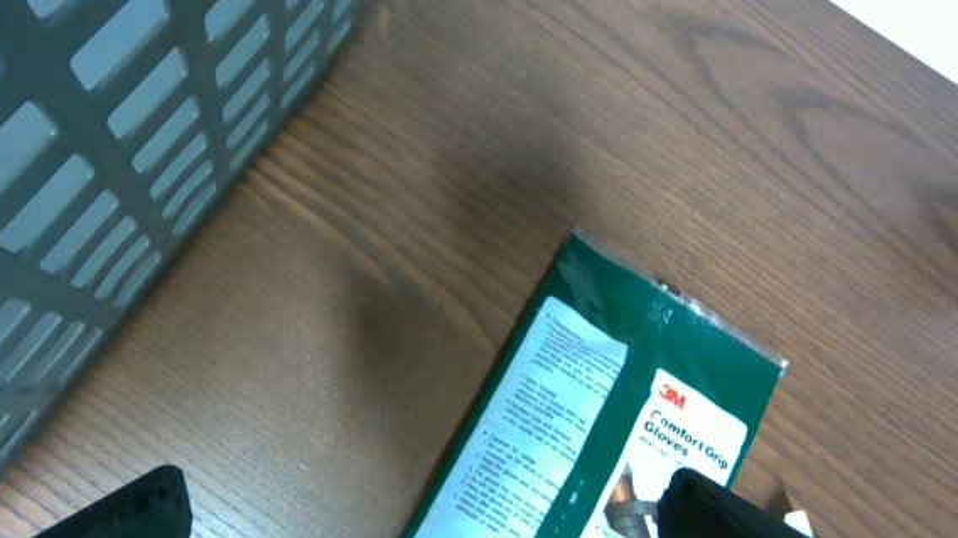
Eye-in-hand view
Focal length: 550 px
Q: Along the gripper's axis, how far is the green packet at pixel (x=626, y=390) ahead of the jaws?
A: 6.4 inches
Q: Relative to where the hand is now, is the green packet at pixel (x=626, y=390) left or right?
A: right
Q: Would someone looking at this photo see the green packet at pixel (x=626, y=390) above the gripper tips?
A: yes
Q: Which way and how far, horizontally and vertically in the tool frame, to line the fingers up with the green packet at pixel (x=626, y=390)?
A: 4.2 inches to the right, then 3.6 inches down
